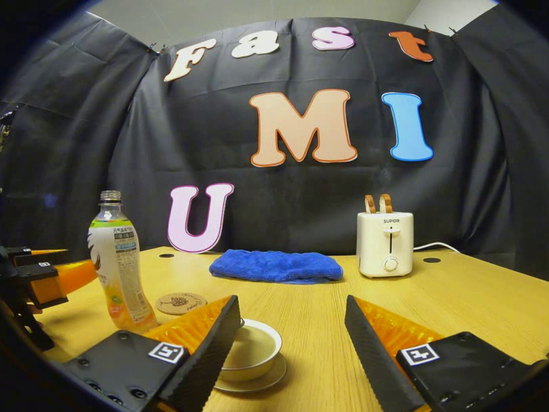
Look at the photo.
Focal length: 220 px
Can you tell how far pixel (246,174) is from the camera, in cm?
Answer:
78.2 cm
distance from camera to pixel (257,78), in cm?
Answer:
77.2 cm
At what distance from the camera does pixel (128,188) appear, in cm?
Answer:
90.3 cm
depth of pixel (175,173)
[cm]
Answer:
84.0 cm
